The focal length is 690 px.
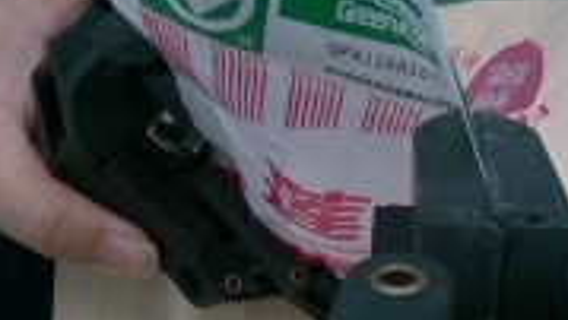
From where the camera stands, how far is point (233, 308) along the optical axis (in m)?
0.267

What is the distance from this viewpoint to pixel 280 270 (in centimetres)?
20.0

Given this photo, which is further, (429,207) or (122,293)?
(122,293)

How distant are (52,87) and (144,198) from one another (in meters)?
0.041

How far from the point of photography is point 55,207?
0.205m

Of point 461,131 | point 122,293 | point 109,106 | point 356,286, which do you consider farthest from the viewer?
point 122,293

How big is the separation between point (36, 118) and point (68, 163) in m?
0.024

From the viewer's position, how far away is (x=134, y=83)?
0.188m

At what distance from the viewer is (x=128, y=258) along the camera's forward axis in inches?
8.21

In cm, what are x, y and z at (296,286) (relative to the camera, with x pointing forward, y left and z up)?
(20.2, -0.4, -3.6)

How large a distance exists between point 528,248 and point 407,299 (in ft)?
0.059

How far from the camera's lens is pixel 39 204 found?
20.5cm

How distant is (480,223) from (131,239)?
5.75 inches

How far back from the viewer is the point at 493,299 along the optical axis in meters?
0.079

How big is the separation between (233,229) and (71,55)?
2.51 inches

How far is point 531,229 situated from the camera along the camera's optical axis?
7.6 cm

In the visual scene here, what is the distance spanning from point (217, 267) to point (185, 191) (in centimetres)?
2.5

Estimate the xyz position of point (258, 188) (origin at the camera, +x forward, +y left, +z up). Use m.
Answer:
(0.168, 0.005, -0.007)

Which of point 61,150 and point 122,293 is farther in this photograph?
point 122,293

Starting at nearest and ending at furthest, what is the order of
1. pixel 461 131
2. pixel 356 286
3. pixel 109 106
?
pixel 356 286, pixel 461 131, pixel 109 106

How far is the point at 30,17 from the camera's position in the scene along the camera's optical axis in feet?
0.730

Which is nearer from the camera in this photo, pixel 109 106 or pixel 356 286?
pixel 356 286

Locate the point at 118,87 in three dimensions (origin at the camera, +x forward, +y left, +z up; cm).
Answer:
(18.9, 4.2, 1.9)
